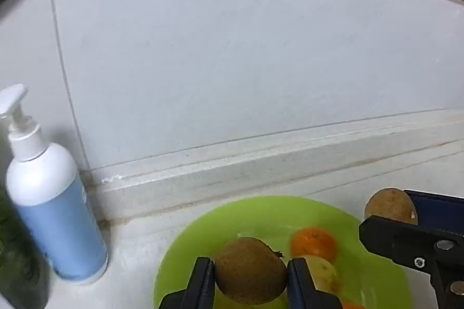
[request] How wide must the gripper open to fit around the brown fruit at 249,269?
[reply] 1.1 inches
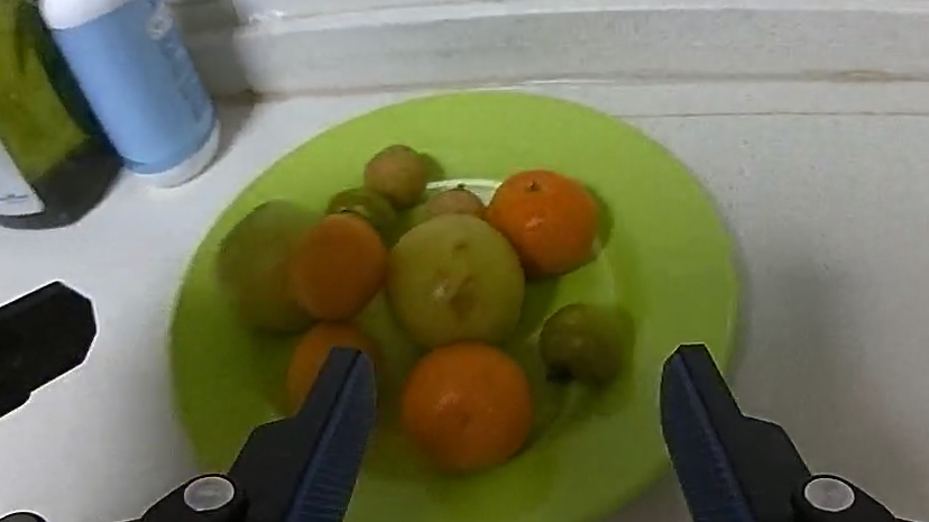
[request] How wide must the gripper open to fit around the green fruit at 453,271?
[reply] 1.8 inches
